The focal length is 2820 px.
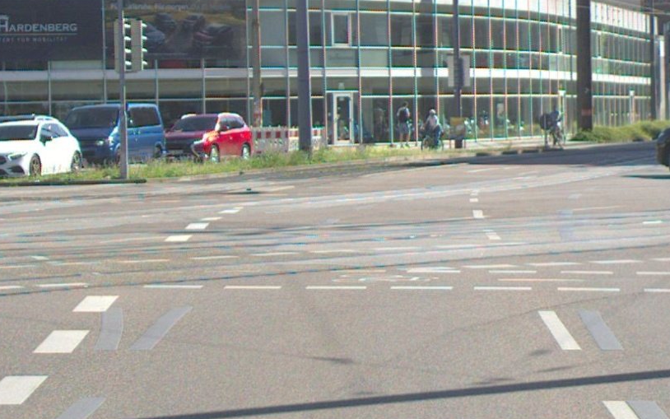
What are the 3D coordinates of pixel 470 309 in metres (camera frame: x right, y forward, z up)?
(1.03, 21.34, -0.75)

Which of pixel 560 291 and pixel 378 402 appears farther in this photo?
pixel 560 291

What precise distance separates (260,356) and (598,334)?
9.02 feet

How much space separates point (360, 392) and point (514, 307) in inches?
230

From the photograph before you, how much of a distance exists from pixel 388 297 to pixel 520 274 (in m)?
2.69

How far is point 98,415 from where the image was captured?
14.7m

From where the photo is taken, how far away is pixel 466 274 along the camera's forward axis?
973 inches

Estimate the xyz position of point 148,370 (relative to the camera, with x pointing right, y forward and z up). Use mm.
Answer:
(-1132, 17121, -973)

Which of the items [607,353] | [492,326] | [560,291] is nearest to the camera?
[607,353]

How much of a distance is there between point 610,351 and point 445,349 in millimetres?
1103

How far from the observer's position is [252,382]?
54.1ft

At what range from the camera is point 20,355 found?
1812 centimetres

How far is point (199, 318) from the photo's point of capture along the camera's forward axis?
20.5m

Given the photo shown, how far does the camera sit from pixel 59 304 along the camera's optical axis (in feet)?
71.9

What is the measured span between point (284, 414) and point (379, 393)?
4.21 feet

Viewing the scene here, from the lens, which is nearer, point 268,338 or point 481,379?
point 481,379

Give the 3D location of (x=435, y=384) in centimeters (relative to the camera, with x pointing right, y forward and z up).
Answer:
(58, 1633, -101)

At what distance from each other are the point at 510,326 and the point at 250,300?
9.32 feet

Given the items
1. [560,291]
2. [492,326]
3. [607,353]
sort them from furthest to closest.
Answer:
[560,291], [492,326], [607,353]

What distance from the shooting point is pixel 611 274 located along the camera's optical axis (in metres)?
24.7

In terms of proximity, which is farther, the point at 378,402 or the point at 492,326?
the point at 492,326

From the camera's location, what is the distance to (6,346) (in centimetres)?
1865

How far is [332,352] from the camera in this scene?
1820 cm
